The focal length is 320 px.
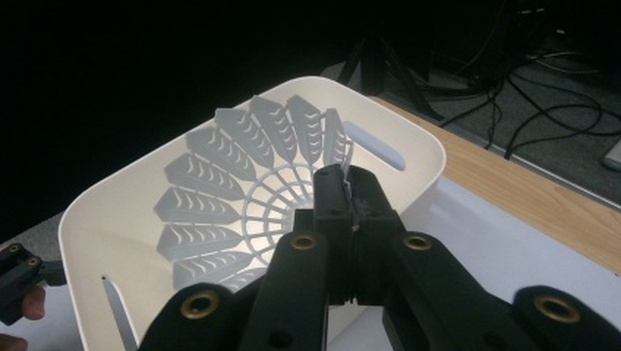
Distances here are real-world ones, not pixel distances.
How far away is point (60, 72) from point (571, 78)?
204.7 centimetres

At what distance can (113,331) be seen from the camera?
0.652ft

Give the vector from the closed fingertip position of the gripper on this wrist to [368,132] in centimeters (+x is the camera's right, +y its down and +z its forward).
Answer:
(4.7, -4.7, 19.2)

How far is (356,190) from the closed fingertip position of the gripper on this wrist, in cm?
1.8

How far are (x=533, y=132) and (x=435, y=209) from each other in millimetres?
1209

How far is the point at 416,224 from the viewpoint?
247 mm

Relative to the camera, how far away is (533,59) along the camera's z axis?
5.205ft

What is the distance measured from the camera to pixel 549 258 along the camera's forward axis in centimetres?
31.4

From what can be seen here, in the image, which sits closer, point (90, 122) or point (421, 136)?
point (421, 136)

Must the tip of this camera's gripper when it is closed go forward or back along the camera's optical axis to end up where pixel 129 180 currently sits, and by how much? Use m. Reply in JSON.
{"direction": "forward", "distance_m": 0.155}

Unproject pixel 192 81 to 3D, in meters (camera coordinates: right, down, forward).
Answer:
(-0.455, -0.365, 1.233)

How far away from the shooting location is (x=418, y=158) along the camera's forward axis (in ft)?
0.875

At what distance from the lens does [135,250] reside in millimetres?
297

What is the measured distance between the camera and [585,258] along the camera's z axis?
309 mm

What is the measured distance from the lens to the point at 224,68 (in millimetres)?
1285

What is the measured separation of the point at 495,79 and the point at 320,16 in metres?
0.873

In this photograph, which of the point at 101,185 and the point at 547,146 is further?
the point at 547,146

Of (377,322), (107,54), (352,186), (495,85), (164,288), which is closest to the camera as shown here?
(352,186)

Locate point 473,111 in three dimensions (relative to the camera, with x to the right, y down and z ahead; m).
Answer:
(0.734, -0.283, 1.419)

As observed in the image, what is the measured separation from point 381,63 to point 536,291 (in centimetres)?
156.1

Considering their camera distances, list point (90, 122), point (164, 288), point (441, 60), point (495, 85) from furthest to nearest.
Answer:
point (495, 85)
point (441, 60)
point (90, 122)
point (164, 288)

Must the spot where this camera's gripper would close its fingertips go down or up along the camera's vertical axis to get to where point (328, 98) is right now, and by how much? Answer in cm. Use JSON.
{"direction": "up", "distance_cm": 8.4}

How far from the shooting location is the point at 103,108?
109.5cm

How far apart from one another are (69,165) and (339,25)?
4.166 feet

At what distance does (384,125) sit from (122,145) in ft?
3.955

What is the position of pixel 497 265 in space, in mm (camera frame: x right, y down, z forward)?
(187, 91, 316)
